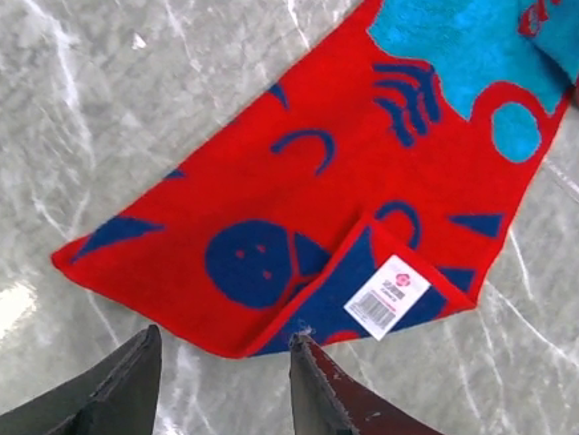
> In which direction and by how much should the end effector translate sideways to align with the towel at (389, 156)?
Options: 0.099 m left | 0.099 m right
0.099 m right
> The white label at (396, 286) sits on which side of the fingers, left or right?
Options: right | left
right
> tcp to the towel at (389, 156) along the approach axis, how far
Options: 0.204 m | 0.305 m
0.204 m
